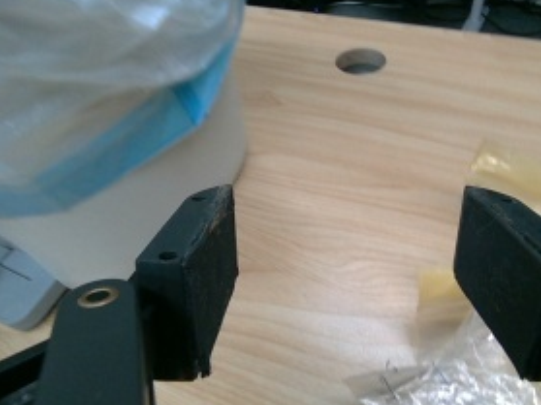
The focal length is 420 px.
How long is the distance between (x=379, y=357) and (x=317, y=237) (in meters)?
0.087

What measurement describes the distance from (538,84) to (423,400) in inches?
11.55

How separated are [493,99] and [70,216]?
1.065ft

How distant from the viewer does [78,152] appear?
0.193 meters

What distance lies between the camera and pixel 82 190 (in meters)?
0.207

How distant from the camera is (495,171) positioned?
0.674 ft

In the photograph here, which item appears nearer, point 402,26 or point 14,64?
point 14,64

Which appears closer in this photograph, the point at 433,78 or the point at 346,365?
the point at 346,365

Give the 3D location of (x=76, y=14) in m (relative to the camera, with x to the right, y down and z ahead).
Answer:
(-0.067, -0.065, 0.153)

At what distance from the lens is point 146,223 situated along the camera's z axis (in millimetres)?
249

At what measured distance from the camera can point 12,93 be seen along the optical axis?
0.161 m

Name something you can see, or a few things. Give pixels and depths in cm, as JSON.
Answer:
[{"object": "liner bag", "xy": [47, 78], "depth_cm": 16.3}]

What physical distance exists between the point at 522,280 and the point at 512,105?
316 millimetres

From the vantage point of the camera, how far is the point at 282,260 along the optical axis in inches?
10.57

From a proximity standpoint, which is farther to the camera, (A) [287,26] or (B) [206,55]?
(A) [287,26]

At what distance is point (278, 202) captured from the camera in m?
0.301

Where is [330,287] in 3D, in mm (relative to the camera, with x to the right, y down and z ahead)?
(36, 51, 249)

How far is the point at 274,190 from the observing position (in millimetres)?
309
